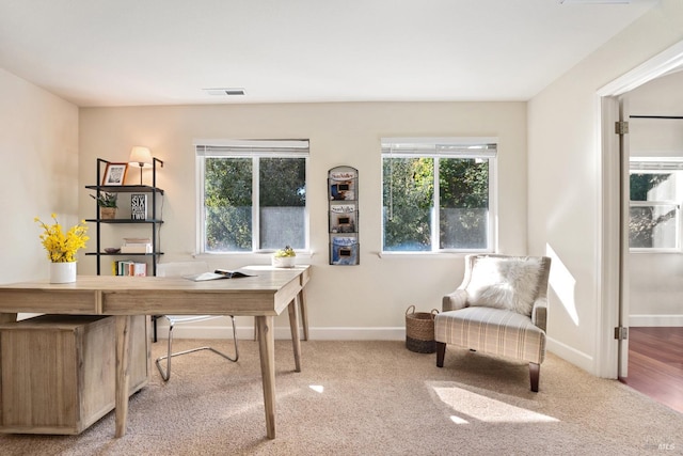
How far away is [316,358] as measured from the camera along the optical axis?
299 cm

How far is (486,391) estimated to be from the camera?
2.36 metres

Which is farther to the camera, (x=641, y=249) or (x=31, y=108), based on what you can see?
(x=641, y=249)

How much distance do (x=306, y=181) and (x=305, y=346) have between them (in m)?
1.61

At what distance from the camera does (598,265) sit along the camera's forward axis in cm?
259

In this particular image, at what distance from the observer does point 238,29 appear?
2.30 m

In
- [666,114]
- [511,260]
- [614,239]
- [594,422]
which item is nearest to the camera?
[594,422]

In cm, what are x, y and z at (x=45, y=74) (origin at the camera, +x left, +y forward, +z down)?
(243, 292, -126)

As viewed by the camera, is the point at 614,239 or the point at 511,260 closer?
the point at 614,239

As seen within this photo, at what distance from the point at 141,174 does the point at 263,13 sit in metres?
2.18

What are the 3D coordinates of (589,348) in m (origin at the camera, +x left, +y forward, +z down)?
(-1.87, 2.68, 0.91)

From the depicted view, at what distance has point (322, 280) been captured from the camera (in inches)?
140

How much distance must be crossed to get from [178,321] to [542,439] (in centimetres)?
237

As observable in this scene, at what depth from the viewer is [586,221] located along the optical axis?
8.89 ft

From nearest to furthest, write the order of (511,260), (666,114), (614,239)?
(614,239), (511,260), (666,114)

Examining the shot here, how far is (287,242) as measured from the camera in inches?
145

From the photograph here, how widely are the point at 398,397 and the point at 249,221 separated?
7.42 ft

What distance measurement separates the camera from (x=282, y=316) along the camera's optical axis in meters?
3.58

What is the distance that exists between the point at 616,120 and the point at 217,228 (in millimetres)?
3551

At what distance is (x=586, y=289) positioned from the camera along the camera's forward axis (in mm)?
2721

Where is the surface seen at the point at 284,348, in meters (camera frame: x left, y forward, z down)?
(0.52, 3.25, 1.10)

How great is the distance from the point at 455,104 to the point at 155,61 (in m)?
2.70
